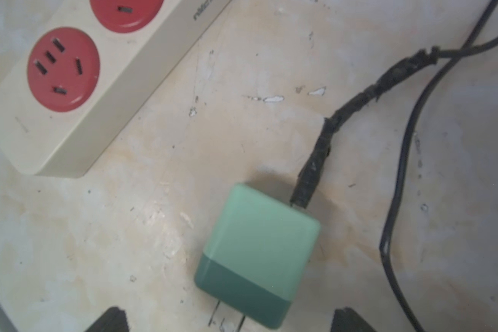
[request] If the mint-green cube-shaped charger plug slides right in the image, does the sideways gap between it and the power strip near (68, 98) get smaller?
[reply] no
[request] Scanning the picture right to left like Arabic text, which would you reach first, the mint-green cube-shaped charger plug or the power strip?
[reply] the mint-green cube-shaped charger plug
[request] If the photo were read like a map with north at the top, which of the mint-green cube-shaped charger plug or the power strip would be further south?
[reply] the mint-green cube-shaped charger plug
